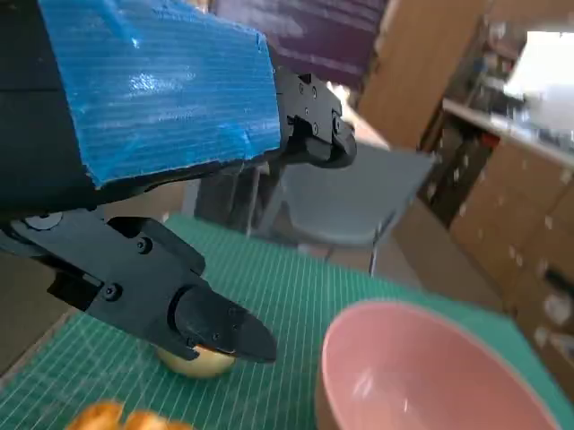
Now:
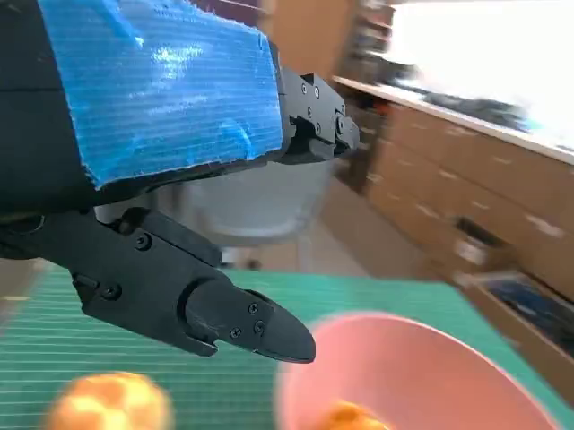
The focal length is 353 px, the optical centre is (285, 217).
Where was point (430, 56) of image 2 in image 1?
[557, 93]
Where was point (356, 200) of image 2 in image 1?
[439, 229]
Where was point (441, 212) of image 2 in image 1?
[532, 262]
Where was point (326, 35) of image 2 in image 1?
[441, 59]
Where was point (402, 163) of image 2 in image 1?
[498, 201]
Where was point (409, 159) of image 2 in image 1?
[507, 199]
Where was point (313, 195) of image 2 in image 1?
[392, 211]
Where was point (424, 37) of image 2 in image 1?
[554, 71]
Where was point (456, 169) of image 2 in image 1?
[559, 219]
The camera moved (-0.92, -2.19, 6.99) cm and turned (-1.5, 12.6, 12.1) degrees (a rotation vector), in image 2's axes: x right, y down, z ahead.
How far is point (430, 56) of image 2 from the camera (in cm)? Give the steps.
In image 1: (557, 93)
Lens distortion: small
With the camera's turn undone = (557, 93) rotated by (1.5, -12.6, -12.1) degrees = (424, 57)
Disparity in x = 424 − 430 = -6 px, too small to triangulate
Depth by eye ≈ 247.1 cm
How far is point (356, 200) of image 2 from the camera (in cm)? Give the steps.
In image 1: (439, 229)
Lens distortion: small
With the camera's turn undone = (439, 229) rotated by (1.5, -12.6, -12.1) degrees = (352, 197)
Disparity in x = 352 − 356 = -4 px, too small to triangulate
Depth by eye ≈ 271.3 cm
